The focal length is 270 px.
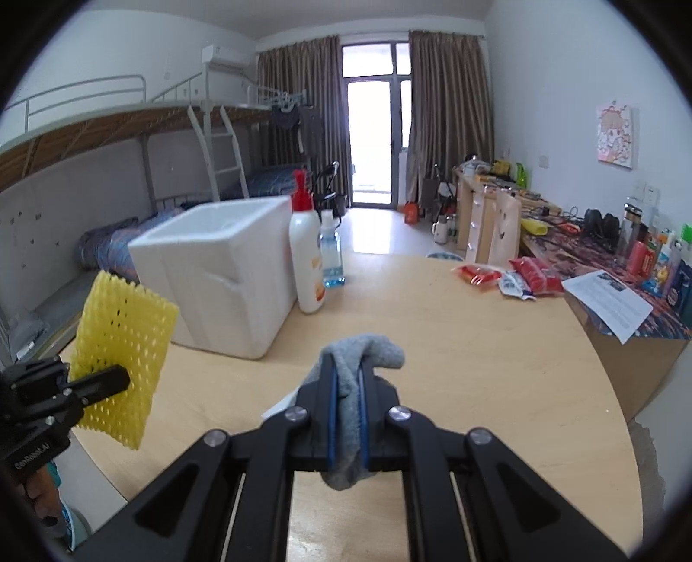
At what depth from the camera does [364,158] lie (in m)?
3.393

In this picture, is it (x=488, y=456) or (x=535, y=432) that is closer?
(x=488, y=456)

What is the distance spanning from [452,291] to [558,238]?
0.621m

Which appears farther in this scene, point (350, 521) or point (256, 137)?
point (256, 137)

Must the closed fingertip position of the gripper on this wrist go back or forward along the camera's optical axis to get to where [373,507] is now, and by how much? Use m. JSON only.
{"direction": "forward", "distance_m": 0.029}

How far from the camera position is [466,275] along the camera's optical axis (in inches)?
17.65

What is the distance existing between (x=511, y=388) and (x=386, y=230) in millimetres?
2769

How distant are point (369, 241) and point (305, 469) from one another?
2.601 meters

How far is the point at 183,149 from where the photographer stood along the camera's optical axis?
2.239 m

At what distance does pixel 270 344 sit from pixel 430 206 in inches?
124.73

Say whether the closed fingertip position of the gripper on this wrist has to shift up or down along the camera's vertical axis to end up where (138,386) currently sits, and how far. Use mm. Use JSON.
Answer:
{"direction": "down", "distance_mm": 26}

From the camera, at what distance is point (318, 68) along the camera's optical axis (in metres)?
2.651

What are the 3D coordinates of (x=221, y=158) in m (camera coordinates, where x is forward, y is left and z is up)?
(2.839, 1.629, 1.769)

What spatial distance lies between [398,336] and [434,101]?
11.403ft

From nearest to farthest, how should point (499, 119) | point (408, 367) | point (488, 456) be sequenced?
point (488, 456) → point (408, 367) → point (499, 119)

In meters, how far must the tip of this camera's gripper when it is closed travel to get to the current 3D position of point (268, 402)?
0.167

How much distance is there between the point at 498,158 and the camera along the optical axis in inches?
98.24

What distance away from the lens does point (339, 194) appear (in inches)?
125.18

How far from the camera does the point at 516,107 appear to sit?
5.422 feet

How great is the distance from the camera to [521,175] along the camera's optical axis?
1.726 m

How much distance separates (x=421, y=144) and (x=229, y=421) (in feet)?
11.560

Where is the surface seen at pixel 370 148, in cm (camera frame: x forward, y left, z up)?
(329.9, -32.5, 204.0)

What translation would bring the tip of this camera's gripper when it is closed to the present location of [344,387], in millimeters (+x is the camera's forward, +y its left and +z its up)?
(-29, 2, 0)

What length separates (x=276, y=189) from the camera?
9.566ft

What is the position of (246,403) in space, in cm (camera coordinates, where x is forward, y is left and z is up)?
(25.0, 10.6, -11.5)

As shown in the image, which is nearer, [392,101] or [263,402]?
[263,402]

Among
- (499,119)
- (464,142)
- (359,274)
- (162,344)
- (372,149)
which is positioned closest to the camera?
(162,344)
